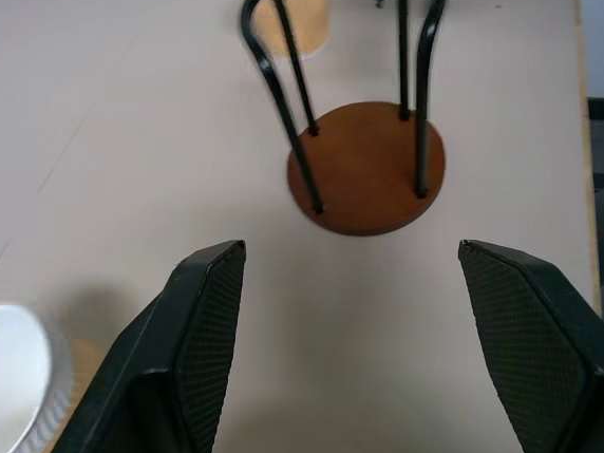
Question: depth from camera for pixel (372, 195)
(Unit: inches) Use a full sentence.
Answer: The depth of pixel (372, 195) is 10.3 inches.

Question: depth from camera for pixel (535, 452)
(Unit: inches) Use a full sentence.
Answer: The depth of pixel (535, 452) is 2.8 inches.

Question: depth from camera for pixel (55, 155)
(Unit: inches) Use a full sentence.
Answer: The depth of pixel (55, 155) is 14.1 inches.

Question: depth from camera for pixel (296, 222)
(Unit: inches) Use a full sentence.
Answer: The depth of pixel (296, 222) is 10.8 inches.

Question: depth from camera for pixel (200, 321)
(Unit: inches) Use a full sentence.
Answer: The depth of pixel (200, 321) is 2.7 inches.

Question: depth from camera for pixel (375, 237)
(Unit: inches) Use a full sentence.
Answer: The depth of pixel (375, 237) is 10.1 inches.

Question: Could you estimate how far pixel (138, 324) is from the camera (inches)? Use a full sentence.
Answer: Pixel (138, 324) is at a depth of 2.6 inches.

